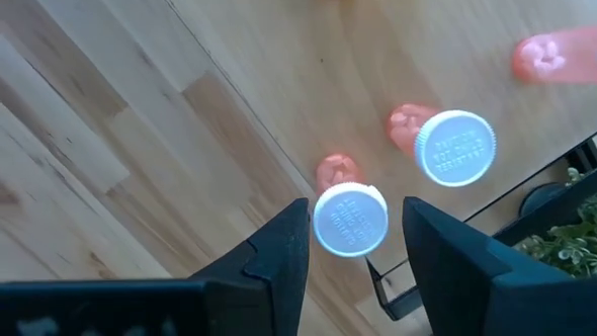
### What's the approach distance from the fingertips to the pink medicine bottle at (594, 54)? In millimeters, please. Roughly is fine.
~26 millimeters

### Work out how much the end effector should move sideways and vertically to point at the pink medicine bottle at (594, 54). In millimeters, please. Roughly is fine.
right by 84 millimeters, up by 48 millimeters

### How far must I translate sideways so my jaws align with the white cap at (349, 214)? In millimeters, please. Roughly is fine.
left by 5 millimeters

